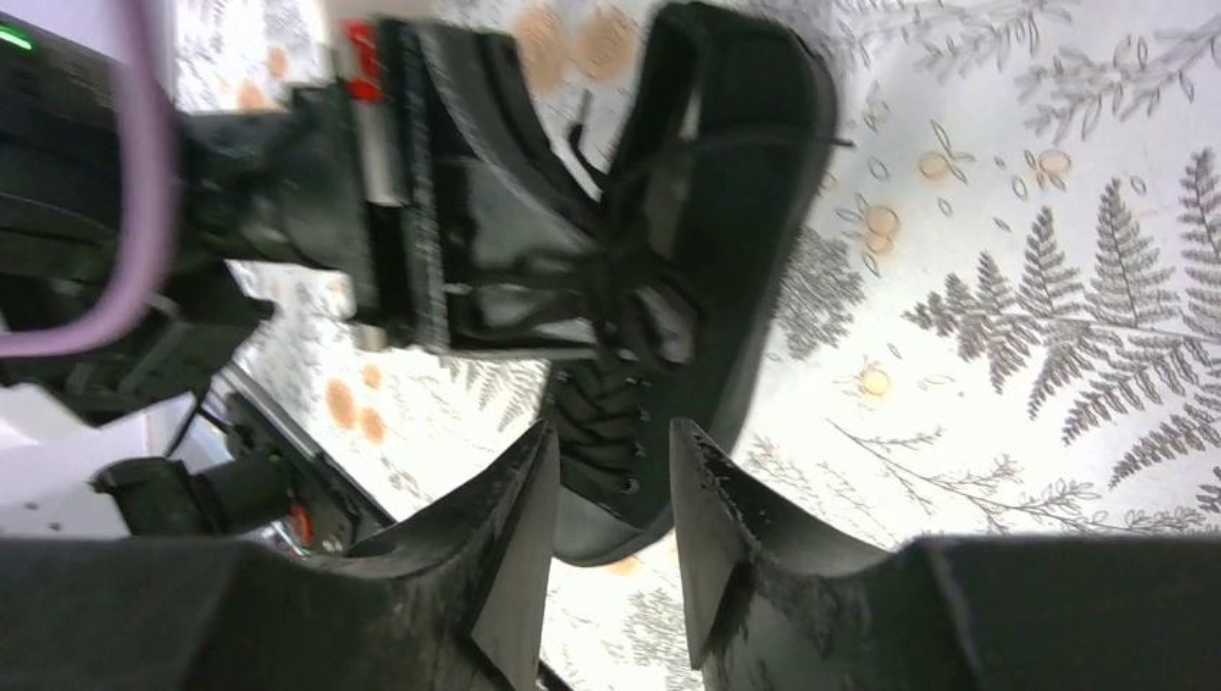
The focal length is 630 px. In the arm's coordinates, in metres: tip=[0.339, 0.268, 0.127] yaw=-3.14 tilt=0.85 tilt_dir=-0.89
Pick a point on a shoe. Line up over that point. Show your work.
Shoe: at (693, 216)
Spot straight below the gripper: (799, 332)
Gap right in the picture ≈ -0.018 m
Gap up in the picture ≈ 0.047 m
Picture right, in the arm's axes = (cos(yaw), sin(yaw)) = (cos(-3.14), sin(-3.14)) = (-1.000, -0.002)
Picture up, in the arm's axes = (-sin(yaw), cos(yaw)) = (0.002, -1.000)
Move = gap right × picture right + gap up × picture up = -0.018 × (-1.000, -0.002) + 0.047 × (0.002, -1.000) = (0.018, -0.047) m
Target = tip + move = (0.339, 0.268) + (0.018, -0.047) = (0.357, 0.221) m
Length of the move = √(0.018² + (-0.047)²) = 0.050 m
Lined up before the move (within 0.02 m)? 0.050 ≥ 0.02, so no
